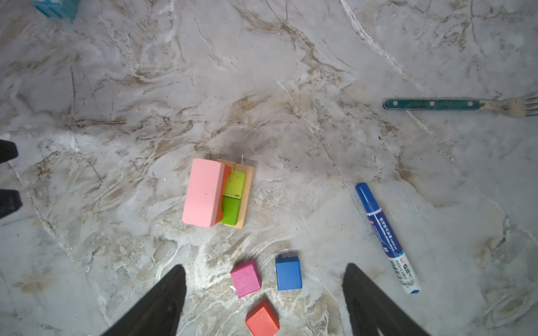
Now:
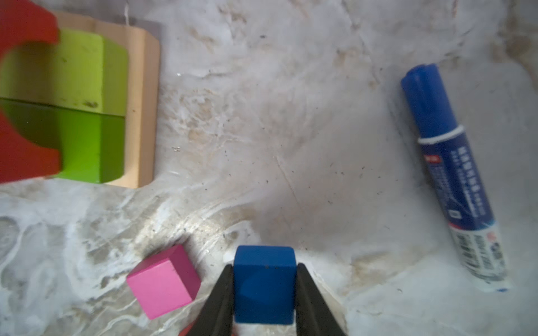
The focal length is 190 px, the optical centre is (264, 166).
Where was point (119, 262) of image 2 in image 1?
[221, 267]
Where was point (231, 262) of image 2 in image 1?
[277, 271]
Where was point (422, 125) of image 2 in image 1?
[366, 207]
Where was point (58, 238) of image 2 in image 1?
[194, 252]
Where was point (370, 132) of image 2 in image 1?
[344, 208]
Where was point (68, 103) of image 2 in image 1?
[228, 195]
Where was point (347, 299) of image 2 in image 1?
[339, 298]
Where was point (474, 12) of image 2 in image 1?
[383, 160]
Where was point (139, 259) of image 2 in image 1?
[232, 267]
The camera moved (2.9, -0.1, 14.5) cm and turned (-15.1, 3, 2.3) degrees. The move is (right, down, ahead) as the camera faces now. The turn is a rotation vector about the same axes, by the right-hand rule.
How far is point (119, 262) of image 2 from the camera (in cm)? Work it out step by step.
Match in image 1: (221, 267)
Lens distortion: small, but non-square pixels can throw off triangulation
Estimated depth ≈ 12.4 cm
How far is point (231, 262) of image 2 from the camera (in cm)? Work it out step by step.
Match in image 1: (277, 271)
Lens distortion: small, but non-square pixels can throw off triangulation
Estimated depth ≈ 12.4 cm
